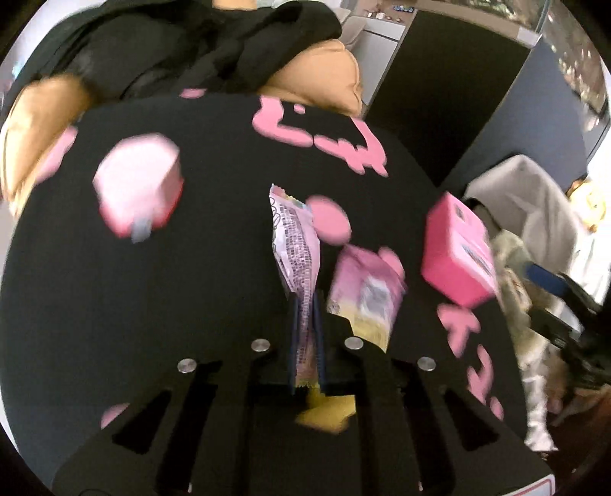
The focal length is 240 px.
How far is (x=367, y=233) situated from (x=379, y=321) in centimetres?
10.3

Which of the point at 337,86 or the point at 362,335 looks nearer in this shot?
the point at 362,335

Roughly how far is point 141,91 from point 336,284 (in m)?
0.399

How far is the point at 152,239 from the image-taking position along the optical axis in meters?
0.137

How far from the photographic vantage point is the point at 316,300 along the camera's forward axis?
0.358ft

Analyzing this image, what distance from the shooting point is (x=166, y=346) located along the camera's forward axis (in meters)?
0.106

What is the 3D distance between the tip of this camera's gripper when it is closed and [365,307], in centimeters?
3.7

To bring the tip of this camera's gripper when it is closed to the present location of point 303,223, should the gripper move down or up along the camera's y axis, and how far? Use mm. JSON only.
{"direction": "up", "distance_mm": 47}

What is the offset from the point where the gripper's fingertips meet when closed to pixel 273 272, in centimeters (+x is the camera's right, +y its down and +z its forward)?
(-2.0, -1.5, 2.6)

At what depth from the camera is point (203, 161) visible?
0.193 metres

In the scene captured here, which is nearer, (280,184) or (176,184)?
(176,184)

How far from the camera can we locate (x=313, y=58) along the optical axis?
0.326m

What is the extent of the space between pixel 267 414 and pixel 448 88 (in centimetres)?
65.3

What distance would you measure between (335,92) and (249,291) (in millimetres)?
375

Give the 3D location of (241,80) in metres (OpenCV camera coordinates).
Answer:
(-0.112, -0.301, 0.345)

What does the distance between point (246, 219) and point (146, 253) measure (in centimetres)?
7.8

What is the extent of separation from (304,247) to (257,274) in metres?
0.041

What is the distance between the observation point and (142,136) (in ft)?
0.603

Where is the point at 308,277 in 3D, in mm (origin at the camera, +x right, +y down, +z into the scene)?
(3, 18, 127)

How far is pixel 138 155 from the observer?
130 millimetres

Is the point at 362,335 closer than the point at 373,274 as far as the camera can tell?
Yes

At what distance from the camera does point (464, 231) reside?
19.5 cm

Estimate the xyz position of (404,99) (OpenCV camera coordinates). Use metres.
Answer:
(0.298, -0.425, 0.551)

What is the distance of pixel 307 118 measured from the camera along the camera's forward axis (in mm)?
309

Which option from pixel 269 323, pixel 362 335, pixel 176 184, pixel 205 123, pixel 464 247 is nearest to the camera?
pixel 269 323

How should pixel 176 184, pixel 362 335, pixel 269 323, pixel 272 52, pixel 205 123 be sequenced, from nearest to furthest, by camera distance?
pixel 269 323, pixel 362 335, pixel 176 184, pixel 205 123, pixel 272 52

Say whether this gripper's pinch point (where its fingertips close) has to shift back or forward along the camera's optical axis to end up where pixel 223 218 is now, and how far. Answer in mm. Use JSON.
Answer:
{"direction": "forward", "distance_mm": 36}
